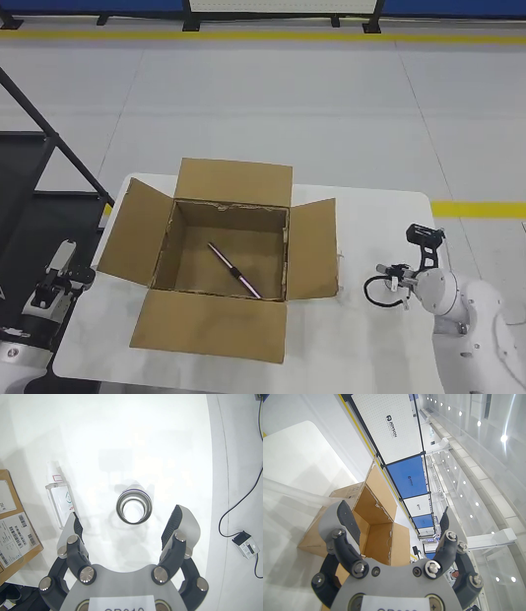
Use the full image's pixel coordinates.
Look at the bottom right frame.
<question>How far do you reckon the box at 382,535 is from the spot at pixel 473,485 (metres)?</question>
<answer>6.46</answer>
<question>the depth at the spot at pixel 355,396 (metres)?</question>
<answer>1.55</answer>
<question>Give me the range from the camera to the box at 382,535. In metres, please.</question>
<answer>0.54</answer>
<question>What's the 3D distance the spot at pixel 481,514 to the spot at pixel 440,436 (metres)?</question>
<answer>5.58</answer>
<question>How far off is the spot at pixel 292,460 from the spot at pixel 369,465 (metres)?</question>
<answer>1.91</answer>
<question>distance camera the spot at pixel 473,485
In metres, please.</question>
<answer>5.23</answer>
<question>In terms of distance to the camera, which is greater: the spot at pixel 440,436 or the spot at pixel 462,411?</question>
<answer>spot at pixel 440,436</answer>
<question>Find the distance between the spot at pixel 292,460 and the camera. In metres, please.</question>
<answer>0.29</answer>
